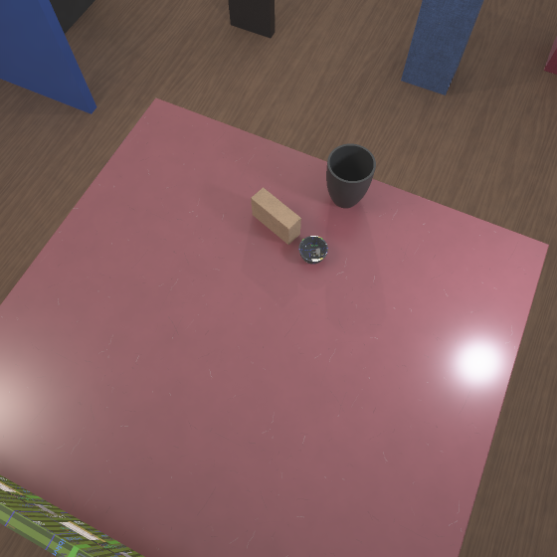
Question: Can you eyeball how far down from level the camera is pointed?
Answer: about 65 degrees

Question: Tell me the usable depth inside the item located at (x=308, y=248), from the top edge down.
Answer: about 2.1 centimeters

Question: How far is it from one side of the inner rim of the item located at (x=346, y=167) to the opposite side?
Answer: about 8.6 centimeters

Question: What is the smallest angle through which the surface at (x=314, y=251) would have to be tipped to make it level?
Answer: about 1 degree

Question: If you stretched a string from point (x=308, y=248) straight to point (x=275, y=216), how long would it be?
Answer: about 10.0 centimeters

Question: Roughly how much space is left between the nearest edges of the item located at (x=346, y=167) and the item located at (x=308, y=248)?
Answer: about 8.7 centimeters

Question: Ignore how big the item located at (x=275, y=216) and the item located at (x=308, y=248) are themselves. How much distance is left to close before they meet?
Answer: about 2.1 centimeters

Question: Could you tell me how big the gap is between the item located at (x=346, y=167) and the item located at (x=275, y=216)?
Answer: about 8.9 centimeters

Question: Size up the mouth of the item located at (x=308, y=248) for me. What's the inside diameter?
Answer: about 5.4 centimeters

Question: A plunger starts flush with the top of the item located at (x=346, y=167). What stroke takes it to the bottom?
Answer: about 11.1 centimeters

